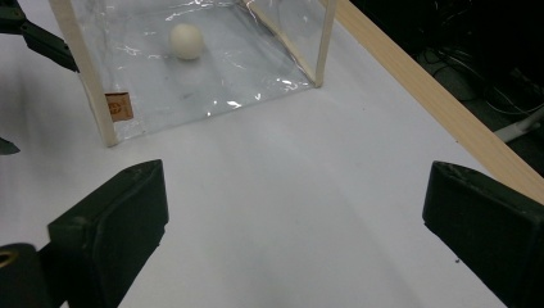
[request] Does the white ball at (186, 35) measure less than 5.1 cm from side to side?
[reply] Yes.
[request] To grasp the small tan label at (118, 99), what opening width is needed?
[reply] 1.6 cm.
[request] what is distance of the white ball at (186, 35) to the camera
[reply] 31.8 cm.
